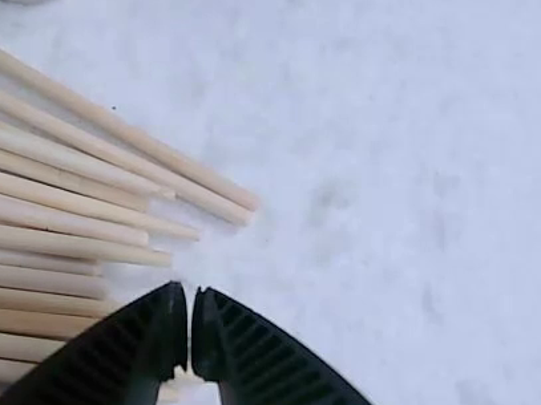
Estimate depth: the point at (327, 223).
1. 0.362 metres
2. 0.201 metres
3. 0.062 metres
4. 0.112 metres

2

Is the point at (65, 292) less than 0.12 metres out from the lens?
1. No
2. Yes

1

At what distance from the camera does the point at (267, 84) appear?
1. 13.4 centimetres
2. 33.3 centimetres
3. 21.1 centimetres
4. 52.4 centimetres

3

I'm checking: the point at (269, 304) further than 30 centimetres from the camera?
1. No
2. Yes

1

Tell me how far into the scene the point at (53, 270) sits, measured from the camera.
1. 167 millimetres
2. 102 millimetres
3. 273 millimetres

1

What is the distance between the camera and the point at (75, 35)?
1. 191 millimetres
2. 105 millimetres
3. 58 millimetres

1

